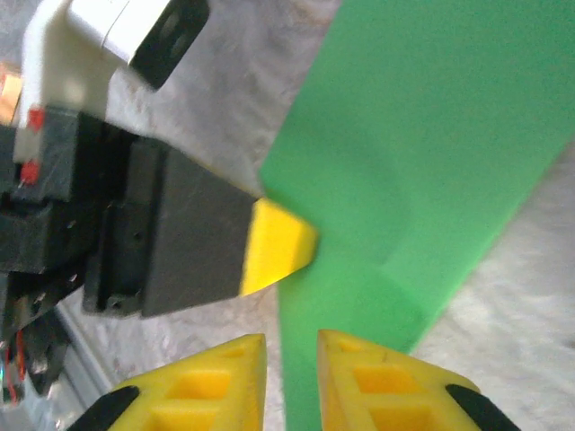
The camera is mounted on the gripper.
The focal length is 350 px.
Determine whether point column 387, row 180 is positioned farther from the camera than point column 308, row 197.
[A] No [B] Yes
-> [A]
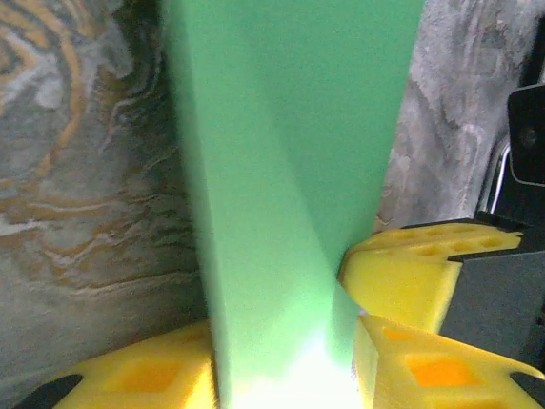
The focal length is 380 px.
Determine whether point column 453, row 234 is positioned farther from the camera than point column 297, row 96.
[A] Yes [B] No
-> [A]
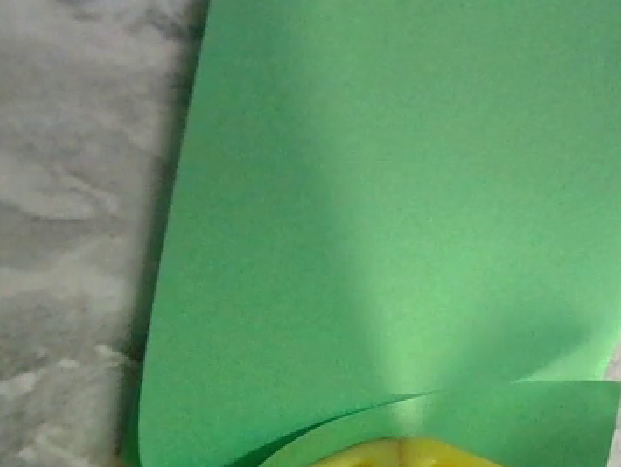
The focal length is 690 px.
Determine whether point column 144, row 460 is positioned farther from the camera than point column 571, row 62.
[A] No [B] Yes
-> [A]
